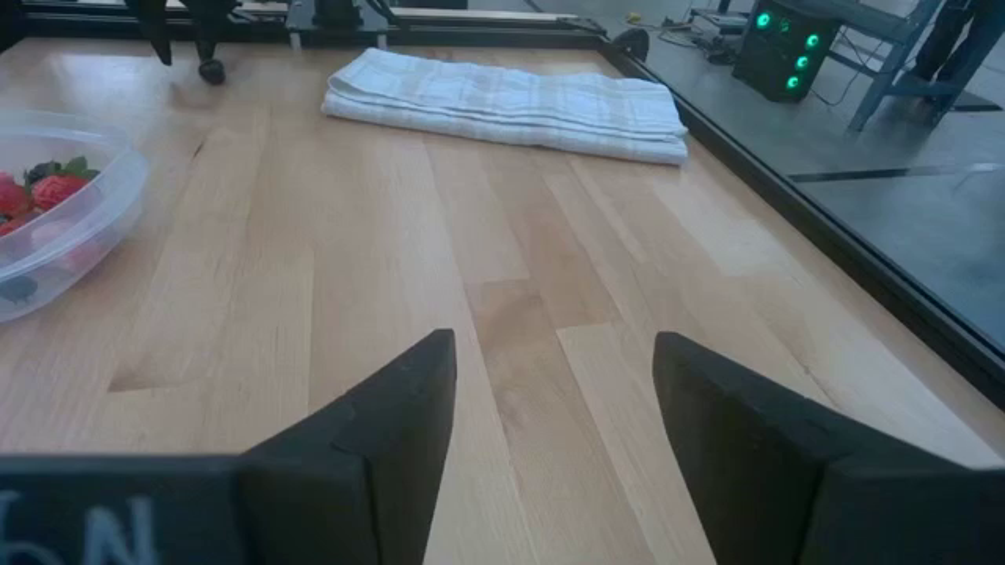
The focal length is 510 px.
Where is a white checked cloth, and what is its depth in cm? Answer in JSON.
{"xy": [594, 115], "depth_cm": 50.5}
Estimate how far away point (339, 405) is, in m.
0.072
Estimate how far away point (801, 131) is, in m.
2.750
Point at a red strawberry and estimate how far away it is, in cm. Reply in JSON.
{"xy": [54, 189], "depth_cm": 29.6}
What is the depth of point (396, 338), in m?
0.288
